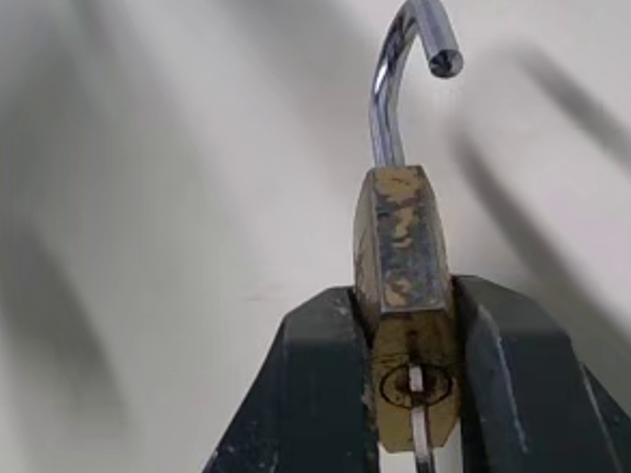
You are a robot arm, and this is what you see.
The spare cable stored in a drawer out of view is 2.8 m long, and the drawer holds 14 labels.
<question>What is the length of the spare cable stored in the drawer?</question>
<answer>2.8 m</answer>
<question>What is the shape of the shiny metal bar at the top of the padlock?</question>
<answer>The metal bar is curved like a hook.</answer>
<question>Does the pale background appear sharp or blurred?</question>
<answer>The pale background appears blurred, with soft, indistinct dark streaks.</answer>
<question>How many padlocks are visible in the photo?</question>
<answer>There is one padlock visible.</answer>
<question>I'm trying to tell which is farther from the camera, the silvery shackle near (386, 97) or the small brass padlock near (403, 265).</question>
<answer>silvery shackle</answer>
